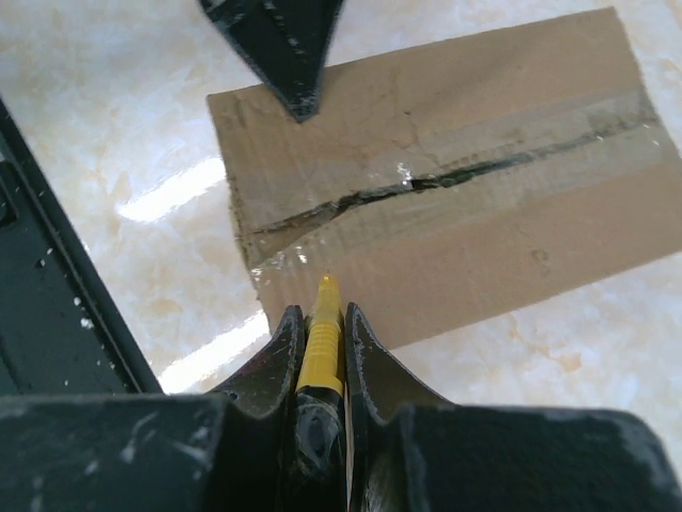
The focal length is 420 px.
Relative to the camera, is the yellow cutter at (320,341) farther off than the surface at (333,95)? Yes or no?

no

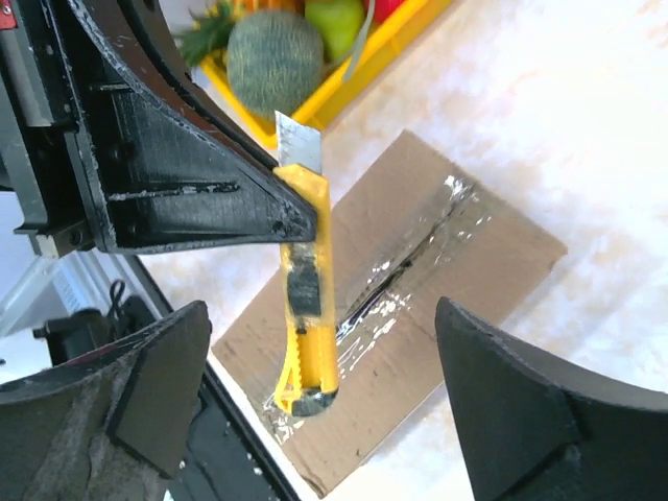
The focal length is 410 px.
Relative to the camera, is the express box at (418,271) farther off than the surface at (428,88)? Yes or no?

no

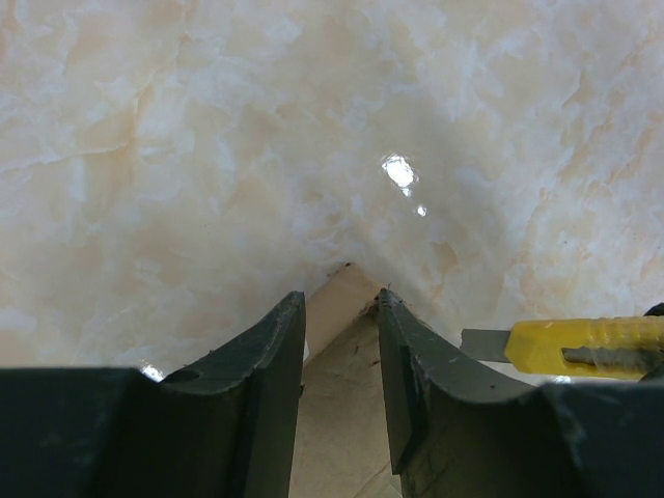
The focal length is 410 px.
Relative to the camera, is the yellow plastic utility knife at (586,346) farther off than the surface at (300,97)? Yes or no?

no

